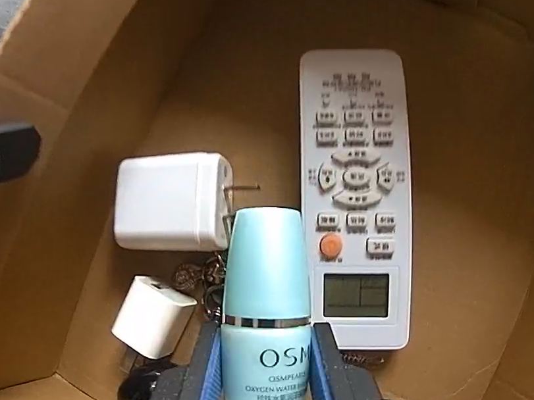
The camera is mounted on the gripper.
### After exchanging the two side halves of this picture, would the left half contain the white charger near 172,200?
no

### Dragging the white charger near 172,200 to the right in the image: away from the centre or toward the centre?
toward the centre

